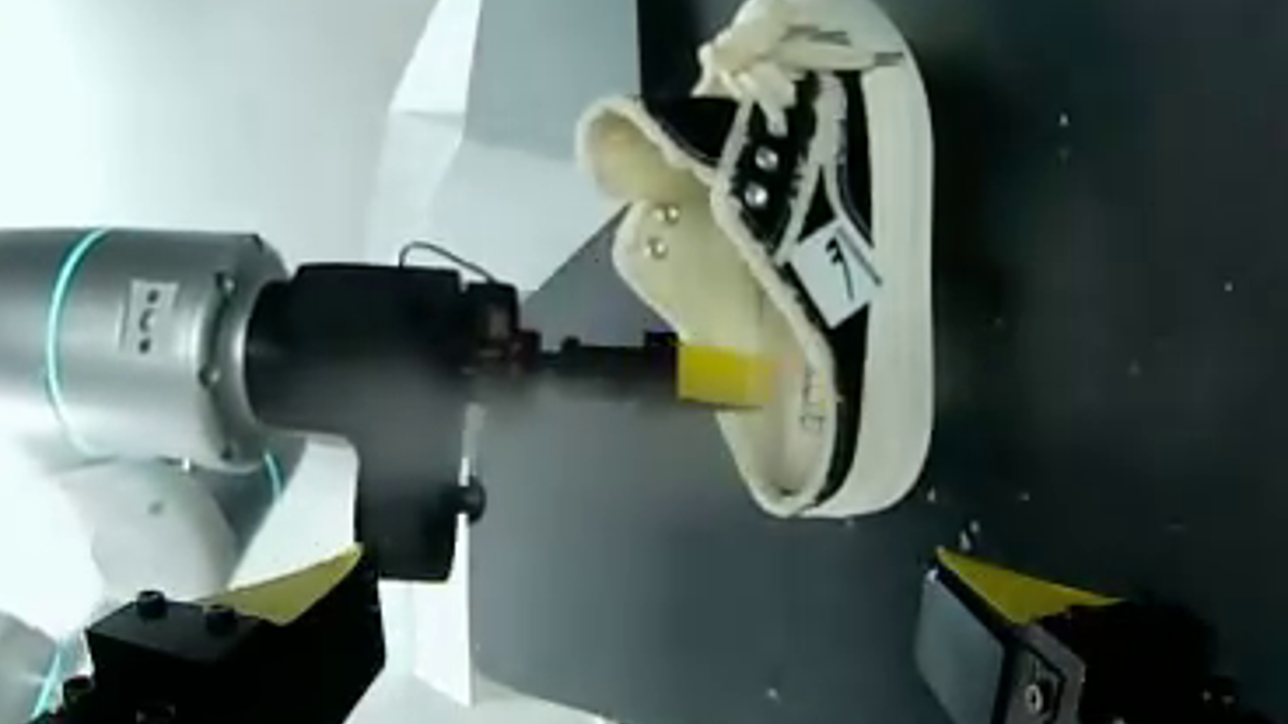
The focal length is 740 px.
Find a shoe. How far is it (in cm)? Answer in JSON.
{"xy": [771, 187], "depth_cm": 27.2}
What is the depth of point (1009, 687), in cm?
7.3
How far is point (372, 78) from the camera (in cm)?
174.4
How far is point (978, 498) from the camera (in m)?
0.257
